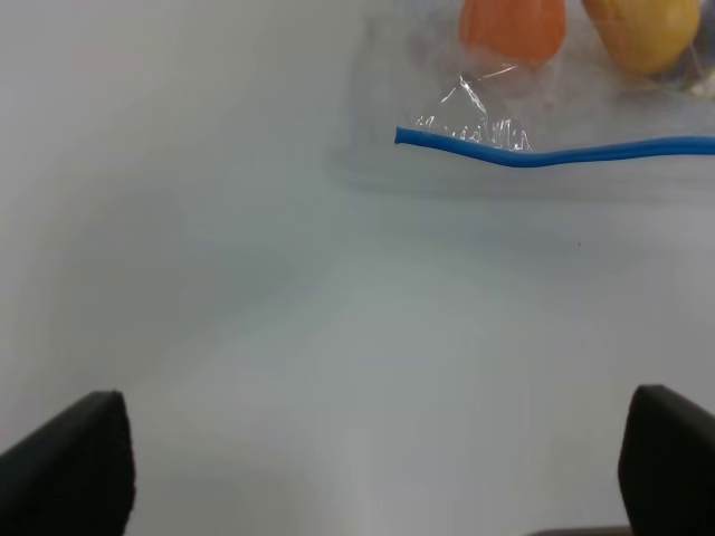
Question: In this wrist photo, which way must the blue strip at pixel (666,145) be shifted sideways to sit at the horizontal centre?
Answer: left

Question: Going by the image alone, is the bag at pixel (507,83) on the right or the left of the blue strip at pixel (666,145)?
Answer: left

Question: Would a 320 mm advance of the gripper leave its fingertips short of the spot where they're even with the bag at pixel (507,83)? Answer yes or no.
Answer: Yes.

